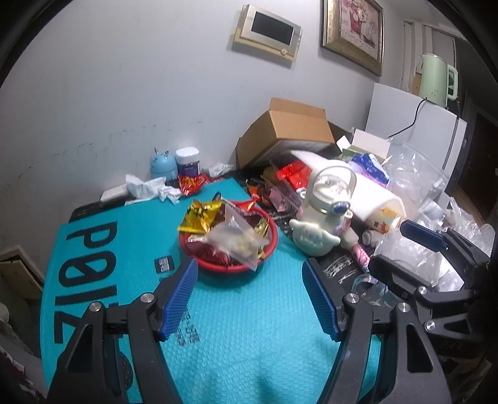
The picture puts the white-lidded jar at [187, 156] at a depth of 51.8 cm.
A grasp on the white-lidded jar at [187, 156] requires a jaw opening of about 6.8 cm.
The distance from the camera to the cardboard box at [291, 125] is 46.3 cm.
